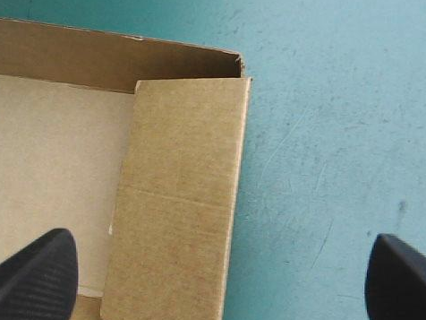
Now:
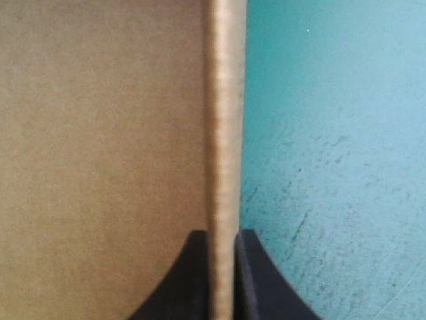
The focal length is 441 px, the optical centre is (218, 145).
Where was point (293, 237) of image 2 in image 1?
hidden
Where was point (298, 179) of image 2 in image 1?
hidden
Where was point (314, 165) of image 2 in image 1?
[216, 38]
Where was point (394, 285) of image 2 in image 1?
[288, 124]
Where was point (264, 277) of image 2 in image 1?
on the gripper
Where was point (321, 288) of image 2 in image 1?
hidden
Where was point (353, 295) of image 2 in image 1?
[257, 136]
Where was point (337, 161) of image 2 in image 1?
[235, 32]
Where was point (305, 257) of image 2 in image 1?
hidden
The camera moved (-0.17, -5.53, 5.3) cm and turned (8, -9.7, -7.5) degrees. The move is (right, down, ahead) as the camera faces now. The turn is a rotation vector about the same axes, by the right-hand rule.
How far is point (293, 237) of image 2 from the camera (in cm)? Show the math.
In image 1: hidden, so can't triangulate
Depth ≈ 35.8 cm
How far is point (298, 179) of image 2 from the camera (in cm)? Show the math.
In image 1: hidden, so can't triangulate
Depth ≈ 37.7 cm
